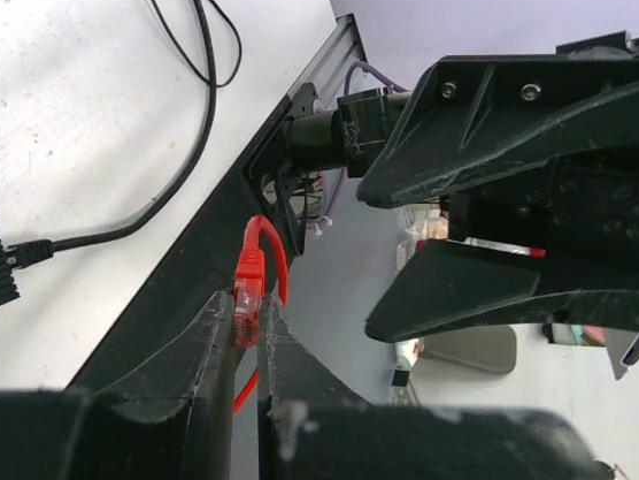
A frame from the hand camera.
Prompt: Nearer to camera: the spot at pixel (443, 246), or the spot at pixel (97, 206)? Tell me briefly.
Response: Pretty sure it's the spot at pixel (443, 246).

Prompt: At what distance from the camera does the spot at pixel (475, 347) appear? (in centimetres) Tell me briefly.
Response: Close to 252.0 cm.

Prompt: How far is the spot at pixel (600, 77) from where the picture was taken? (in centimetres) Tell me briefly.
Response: Depth: 18.2 cm.

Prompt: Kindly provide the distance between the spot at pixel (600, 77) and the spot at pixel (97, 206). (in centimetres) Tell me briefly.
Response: 28.0 cm or so.

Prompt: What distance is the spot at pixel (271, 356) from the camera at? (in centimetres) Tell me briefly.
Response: The depth is 9.4 cm.

